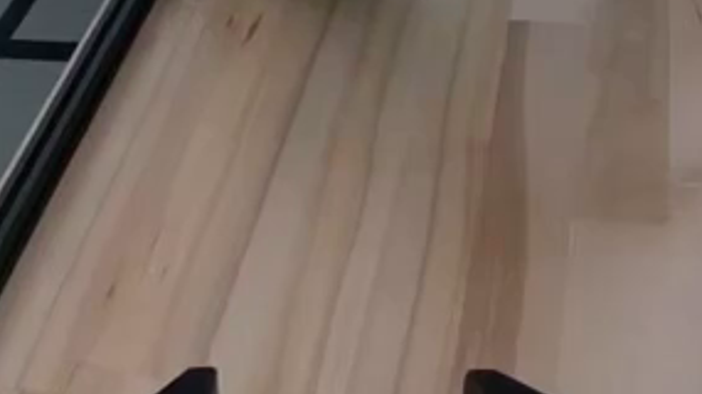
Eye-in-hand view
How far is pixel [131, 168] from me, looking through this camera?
47.4 centimetres

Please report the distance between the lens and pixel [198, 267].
42.2 centimetres

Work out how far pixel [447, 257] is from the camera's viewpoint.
41.0 centimetres

